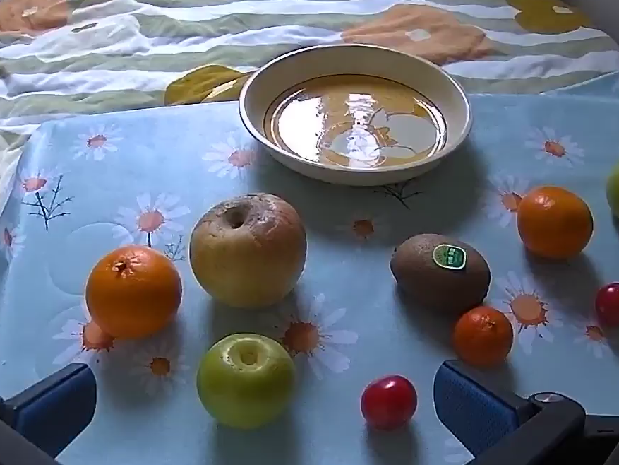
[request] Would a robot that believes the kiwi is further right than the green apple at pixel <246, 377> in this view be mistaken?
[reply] no
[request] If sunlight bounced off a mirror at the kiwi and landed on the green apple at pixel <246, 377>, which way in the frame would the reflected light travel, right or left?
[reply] left
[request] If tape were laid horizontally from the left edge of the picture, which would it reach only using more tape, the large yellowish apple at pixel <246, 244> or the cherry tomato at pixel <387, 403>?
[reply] the cherry tomato
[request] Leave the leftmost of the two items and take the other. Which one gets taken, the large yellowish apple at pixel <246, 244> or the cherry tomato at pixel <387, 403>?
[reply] the cherry tomato
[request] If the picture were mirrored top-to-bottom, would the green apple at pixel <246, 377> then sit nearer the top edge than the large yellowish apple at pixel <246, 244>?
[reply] yes
